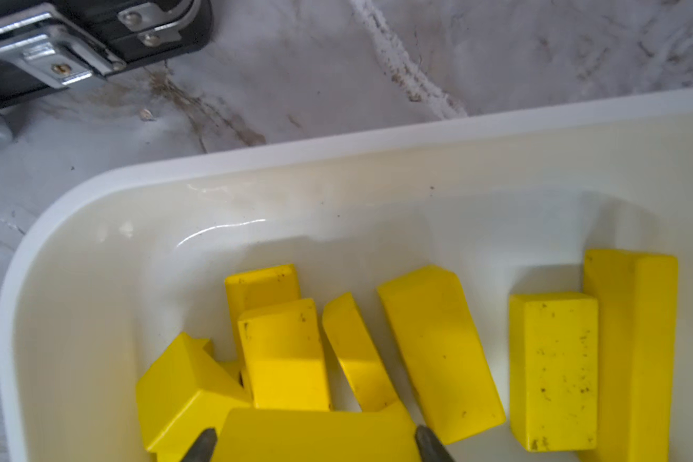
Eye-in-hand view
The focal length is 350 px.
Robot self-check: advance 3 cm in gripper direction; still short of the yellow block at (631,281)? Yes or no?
Yes.

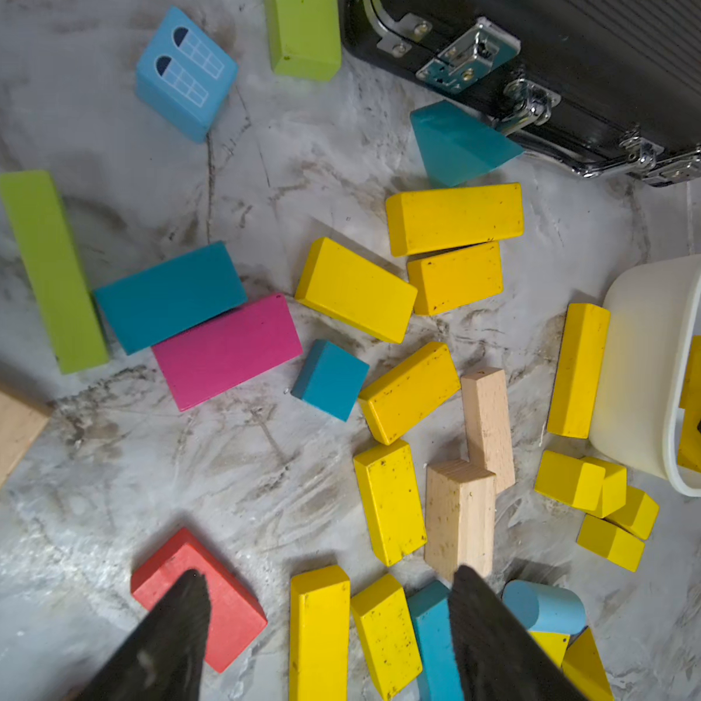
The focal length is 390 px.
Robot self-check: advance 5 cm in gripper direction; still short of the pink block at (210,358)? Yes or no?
Yes.

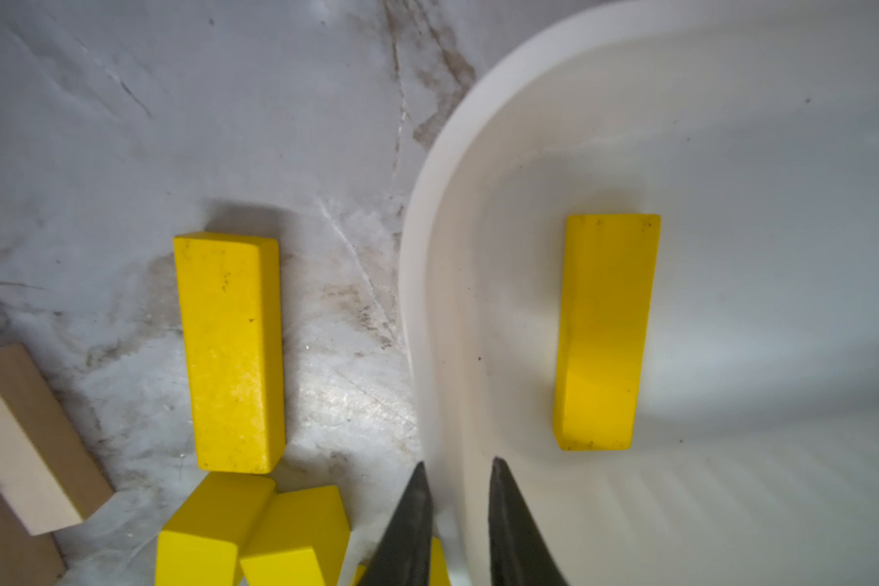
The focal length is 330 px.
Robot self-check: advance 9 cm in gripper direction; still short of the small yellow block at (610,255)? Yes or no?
No.

